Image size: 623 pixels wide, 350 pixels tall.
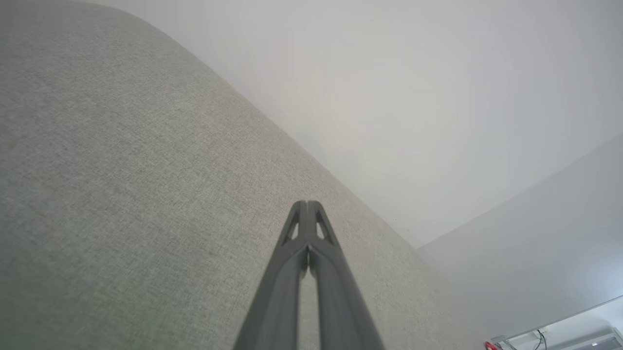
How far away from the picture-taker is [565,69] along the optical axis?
0.487m

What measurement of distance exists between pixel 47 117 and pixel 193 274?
0.163 meters

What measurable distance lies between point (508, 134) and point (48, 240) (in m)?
0.820

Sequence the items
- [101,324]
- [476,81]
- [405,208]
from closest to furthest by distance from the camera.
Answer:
[101,324] < [476,81] < [405,208]

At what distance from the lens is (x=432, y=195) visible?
2.384ft

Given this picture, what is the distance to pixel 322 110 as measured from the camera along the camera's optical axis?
2.023 feet

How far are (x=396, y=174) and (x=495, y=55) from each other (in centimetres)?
36.0

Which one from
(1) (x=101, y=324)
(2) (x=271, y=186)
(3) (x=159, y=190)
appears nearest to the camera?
(1) (x=101, y=324)

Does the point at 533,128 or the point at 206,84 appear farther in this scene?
the point at 533,128

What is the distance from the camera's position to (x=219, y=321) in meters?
0.165

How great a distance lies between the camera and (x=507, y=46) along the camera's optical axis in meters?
0.479

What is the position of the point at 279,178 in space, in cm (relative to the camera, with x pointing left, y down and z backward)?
(4.2, 1.4, -31.7)

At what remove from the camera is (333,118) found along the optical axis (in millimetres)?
627

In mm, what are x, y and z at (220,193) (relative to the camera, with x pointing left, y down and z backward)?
(89, 25, -233)

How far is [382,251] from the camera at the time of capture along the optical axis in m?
0.392

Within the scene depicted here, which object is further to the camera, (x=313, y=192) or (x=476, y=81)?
(x=476, y=81)

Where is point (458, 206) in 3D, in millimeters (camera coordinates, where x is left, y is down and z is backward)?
(-464, 122, -740)

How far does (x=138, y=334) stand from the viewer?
13.4cm

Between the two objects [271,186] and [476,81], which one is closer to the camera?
[271,186]

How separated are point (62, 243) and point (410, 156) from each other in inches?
26.90

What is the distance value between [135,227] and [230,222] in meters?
0.074

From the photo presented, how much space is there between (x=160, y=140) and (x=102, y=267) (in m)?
0.125

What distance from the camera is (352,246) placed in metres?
0.333
